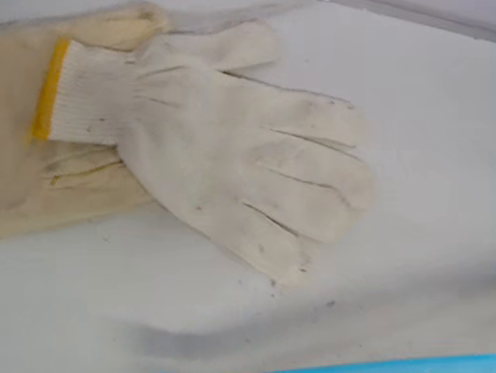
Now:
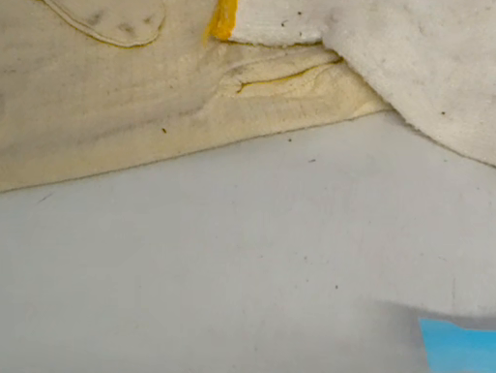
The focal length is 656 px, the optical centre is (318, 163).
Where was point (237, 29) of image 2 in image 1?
[52, 133]
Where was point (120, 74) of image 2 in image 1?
out of view
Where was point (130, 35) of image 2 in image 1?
out of view
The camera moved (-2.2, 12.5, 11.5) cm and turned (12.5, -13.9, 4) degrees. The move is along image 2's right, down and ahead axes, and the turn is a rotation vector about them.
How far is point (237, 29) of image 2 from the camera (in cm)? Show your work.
Same point in image 1: (52, 133)
Lens distortion: small, but non-square pixels can throw off triangulation
Depth by eye ≈ 27.1 cm
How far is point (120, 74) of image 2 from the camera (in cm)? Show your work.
Same point in image 1: out of view, so can't triangulate
Depth by eye ≈ 27.3 cm
